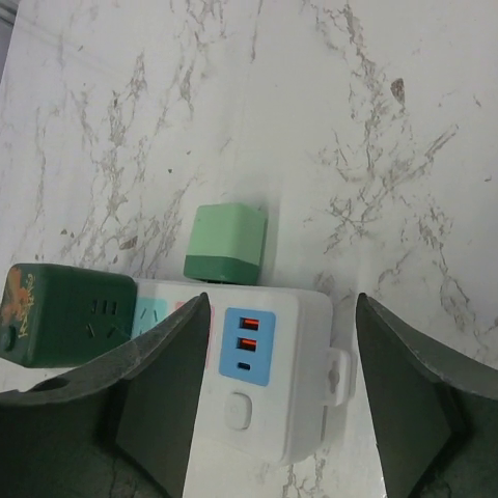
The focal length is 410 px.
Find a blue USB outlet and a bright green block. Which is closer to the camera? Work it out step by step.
Blue USB outlet: pixel (246, 352), depth ≈ 19.6 cm
Bright green block: pixel (225, 246), depth ≈ 22.5 cm
Compare the depths: 19.6 < 22.5
Closer: blue USB outlet
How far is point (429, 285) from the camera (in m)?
0.18
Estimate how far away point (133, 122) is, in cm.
36.5
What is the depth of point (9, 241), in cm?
50.4
